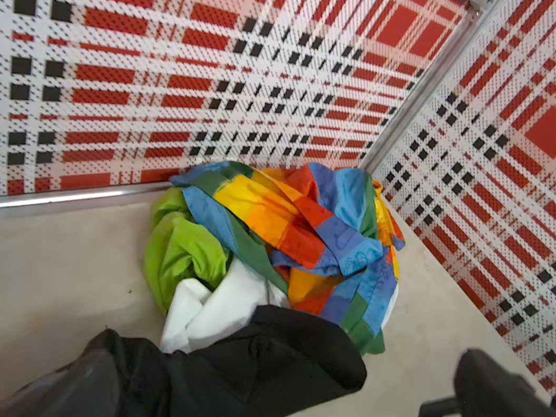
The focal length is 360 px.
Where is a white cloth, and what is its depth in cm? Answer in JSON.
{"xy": [206, 316], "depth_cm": 39.6}
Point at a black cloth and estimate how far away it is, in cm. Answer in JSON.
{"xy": [286, 365], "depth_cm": 36.6}
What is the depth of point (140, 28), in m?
0.427
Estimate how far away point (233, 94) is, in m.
0.587
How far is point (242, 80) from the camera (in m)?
0.574
